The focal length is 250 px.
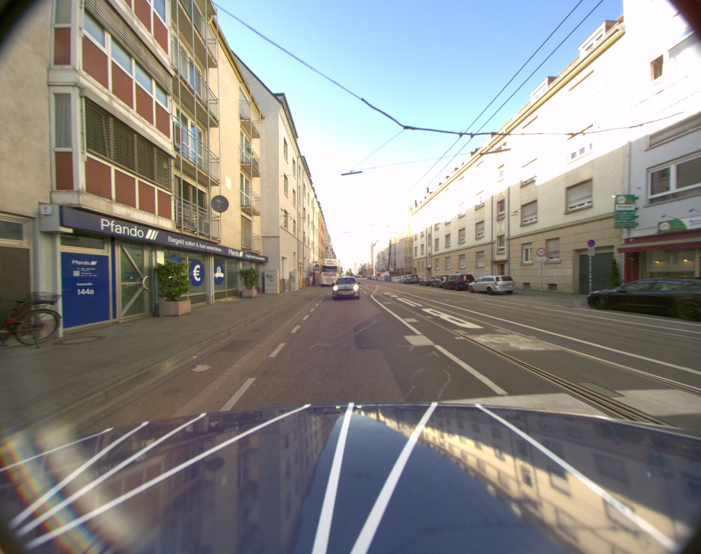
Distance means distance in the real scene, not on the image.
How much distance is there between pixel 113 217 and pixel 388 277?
2185 inches

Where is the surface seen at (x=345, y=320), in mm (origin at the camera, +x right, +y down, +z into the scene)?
(-233, 1486, 9033)

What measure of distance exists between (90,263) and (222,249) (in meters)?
5.81

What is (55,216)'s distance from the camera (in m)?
5.14

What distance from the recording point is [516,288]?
17937mm

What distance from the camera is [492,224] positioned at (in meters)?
24.8

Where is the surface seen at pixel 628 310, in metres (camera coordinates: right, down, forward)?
(10.87, 1.22, 9.69)

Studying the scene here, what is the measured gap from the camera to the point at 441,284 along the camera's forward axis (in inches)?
1122

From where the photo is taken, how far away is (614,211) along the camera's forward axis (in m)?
13.6

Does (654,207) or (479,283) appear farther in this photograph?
(479,283)

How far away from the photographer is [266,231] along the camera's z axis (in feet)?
64.0

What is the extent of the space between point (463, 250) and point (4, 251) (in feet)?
109

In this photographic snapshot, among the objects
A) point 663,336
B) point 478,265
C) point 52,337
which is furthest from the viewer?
point 478,265

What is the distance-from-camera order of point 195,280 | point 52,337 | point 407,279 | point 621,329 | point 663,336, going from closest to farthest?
1. point 52,337
2. point 663,336
3. point 621,329
4. point 195,280
5. point 407,279

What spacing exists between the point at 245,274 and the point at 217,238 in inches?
158

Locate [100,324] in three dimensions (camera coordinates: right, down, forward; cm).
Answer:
(-675, 121, 661)

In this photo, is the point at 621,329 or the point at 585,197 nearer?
the point at 621,329

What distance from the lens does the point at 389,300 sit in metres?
15.5

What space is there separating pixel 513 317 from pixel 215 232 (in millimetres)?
13200

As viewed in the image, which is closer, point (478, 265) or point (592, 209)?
point (592, 209)

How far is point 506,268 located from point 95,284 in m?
26.5

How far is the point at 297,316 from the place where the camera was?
1036 cm

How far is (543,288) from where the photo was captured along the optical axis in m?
18.5
